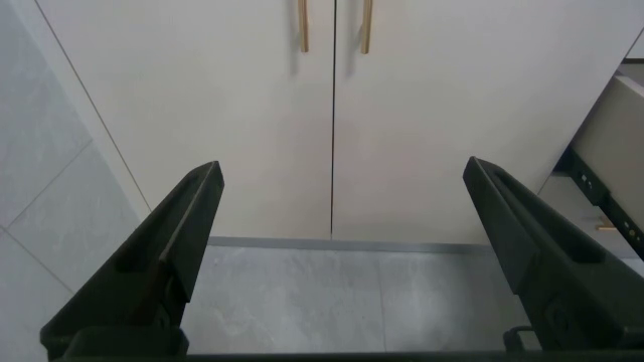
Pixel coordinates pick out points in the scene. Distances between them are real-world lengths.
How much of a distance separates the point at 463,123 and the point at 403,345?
0.508 meters

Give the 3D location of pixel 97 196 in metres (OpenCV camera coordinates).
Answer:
(-0.423, 0.021, 0.616)

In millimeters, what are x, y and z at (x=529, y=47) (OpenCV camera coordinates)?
(293, -193, 453)

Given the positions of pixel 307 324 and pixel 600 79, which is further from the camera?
pixel 307 324

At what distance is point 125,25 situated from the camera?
1.477ft

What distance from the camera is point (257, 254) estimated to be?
0.929m

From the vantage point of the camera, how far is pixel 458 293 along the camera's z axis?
832mm

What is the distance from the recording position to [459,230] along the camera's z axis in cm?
76.1

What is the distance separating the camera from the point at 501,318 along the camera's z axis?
2.571 feet

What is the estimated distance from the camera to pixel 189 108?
543mm

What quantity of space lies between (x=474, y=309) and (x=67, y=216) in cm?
88.1

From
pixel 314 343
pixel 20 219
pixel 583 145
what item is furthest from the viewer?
pixel 314 343

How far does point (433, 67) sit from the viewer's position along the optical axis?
0.480m

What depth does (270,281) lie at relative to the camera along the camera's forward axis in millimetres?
869

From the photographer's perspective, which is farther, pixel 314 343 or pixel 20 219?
pixel 314 343

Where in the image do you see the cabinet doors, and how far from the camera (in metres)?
(201, 101), 0.533 metres

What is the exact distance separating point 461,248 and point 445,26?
65.7 centimetres

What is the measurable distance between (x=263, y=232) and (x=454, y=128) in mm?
482
